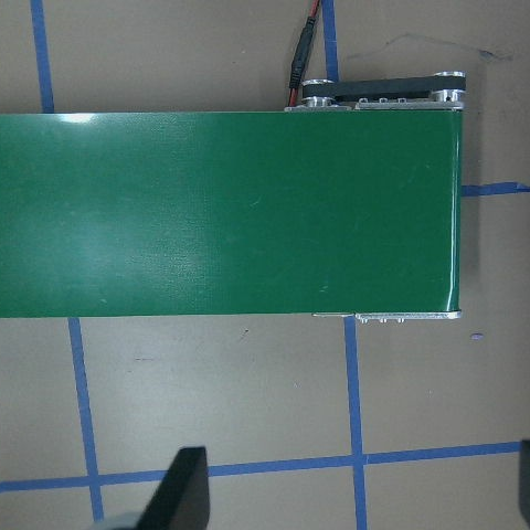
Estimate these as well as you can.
* **claw tip to the belt at (209, 210) distance:** 25.6 cm
